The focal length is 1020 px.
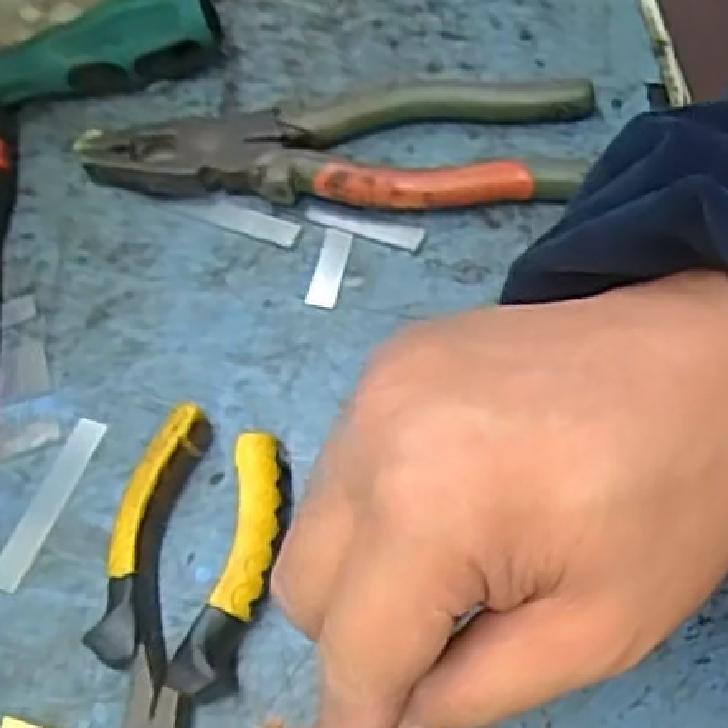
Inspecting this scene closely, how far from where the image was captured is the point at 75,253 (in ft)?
1.410

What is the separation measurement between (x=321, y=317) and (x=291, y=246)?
0.032 metres

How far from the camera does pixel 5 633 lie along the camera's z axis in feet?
1.160

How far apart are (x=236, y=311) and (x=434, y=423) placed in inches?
8.29

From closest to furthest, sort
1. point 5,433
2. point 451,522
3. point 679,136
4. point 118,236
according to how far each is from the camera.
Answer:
point 451,522, point 679,136, point 5,433, point 118,236

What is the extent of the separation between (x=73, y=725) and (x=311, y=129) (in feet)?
0.779

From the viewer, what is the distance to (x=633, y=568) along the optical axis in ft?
0.666

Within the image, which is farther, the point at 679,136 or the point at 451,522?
the point at 679,136

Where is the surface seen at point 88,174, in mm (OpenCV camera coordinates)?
(-103, -70, 446)

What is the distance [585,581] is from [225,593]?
157mm

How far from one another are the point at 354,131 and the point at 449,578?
10.62 inches

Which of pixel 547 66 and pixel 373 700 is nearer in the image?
pixel 373 700

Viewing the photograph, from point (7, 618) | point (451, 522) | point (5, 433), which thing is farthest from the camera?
point (5, 433)

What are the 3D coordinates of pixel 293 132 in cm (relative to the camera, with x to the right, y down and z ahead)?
(-2.4, -8.6, 42.8)

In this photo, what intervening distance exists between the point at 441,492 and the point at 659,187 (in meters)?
0.091

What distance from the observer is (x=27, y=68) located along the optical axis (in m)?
0.454

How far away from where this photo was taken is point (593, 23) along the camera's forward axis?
45.8 centimetres

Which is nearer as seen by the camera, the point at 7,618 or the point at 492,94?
the point at 7,618

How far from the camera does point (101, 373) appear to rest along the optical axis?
0.401 metres

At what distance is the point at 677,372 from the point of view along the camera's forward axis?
0.212 meters

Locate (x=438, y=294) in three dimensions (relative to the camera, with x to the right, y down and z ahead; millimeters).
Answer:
(30, -25, 398)

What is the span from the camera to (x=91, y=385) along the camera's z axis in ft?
1.308

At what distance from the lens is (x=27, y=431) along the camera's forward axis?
39.1 centimetres
